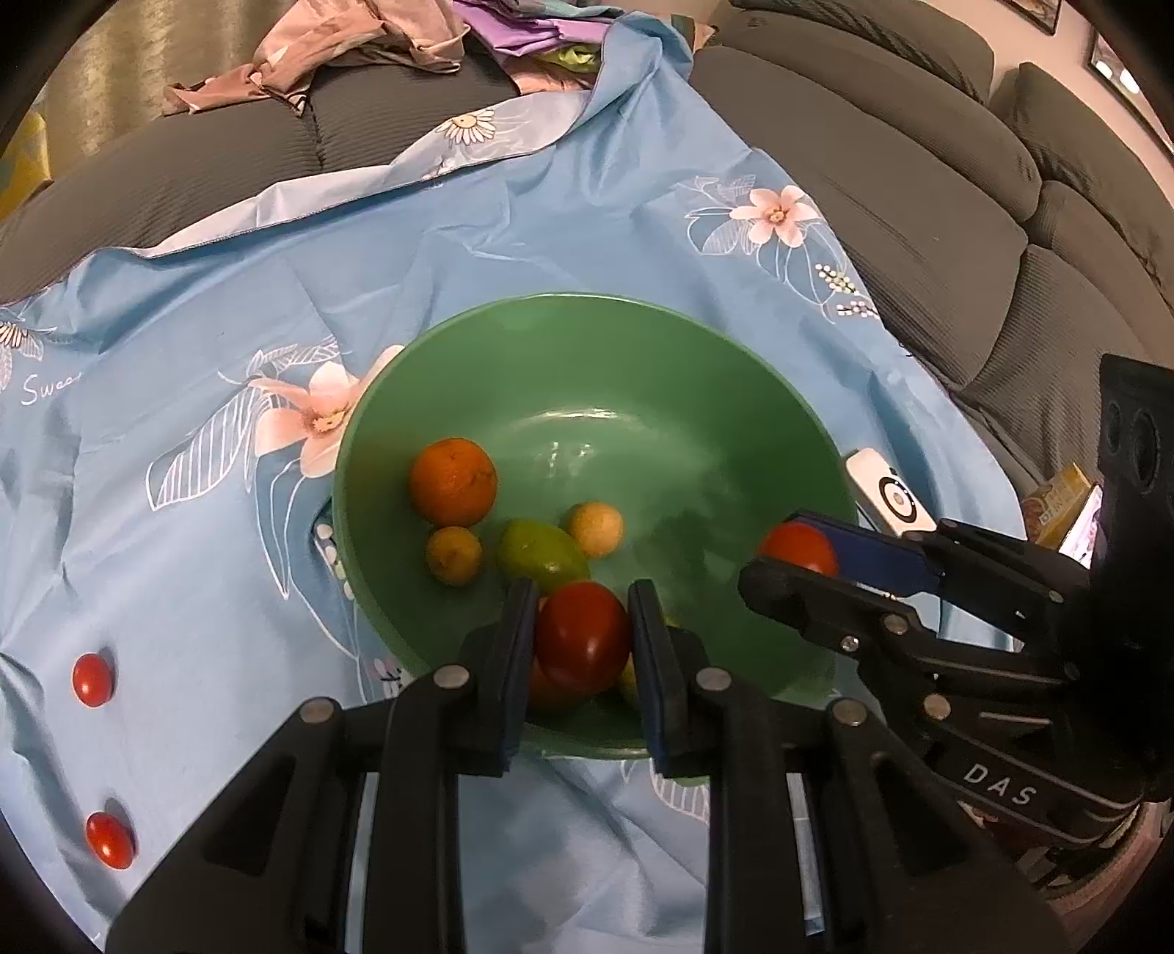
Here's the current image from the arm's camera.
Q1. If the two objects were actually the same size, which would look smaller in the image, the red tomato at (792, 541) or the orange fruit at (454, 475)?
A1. the orange fruit

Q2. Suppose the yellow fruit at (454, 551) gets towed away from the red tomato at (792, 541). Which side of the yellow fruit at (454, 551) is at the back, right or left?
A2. right

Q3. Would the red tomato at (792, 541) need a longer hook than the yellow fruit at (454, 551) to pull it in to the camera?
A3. no

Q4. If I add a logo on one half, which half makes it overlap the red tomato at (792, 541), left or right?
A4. right

